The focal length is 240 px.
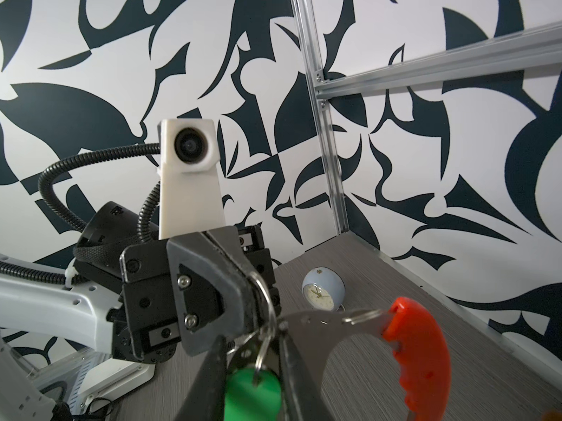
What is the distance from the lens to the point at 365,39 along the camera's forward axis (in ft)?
1.544

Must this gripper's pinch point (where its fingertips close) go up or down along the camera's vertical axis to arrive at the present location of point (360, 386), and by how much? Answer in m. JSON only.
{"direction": "down", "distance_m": 0.227}

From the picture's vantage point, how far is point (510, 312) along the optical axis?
0.427 metres

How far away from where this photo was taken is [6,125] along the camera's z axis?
16.99 inches

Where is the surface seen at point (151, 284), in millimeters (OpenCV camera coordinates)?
(-80, 43, 137)

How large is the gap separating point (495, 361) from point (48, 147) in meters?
0.915

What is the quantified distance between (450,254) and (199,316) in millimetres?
520

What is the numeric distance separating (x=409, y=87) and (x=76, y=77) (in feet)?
2.131

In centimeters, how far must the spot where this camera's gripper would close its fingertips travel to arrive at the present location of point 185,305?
5.6

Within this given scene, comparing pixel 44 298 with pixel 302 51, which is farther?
pixel 302 51

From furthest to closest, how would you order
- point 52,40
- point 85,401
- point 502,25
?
point 85,401, point 52,40, point 502,25

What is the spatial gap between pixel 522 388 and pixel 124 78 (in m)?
0.860

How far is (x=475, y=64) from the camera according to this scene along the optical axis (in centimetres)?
31.7

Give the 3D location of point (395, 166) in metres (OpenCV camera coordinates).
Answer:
(0.240, -0.087, 0.532)

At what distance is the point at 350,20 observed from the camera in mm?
487

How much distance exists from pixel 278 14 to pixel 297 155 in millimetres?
323

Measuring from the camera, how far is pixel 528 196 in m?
0.349

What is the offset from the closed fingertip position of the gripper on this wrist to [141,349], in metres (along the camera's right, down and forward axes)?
(-0.076, 0.030, 0.045)

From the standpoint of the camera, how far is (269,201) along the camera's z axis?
718 millimetres

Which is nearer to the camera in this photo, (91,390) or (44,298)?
(44,298)

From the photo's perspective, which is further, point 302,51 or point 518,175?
point 302,51

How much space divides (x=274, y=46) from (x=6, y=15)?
0.529 metres

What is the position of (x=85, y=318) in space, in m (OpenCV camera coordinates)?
(-0.200, 0.104, 0.220)

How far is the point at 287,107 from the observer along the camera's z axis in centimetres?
64.8

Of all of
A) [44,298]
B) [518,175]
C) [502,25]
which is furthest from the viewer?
[518,175]

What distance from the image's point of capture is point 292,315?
9.7cm

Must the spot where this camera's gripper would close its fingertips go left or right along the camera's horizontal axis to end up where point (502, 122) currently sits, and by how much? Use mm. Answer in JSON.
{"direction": "right", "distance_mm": 296}
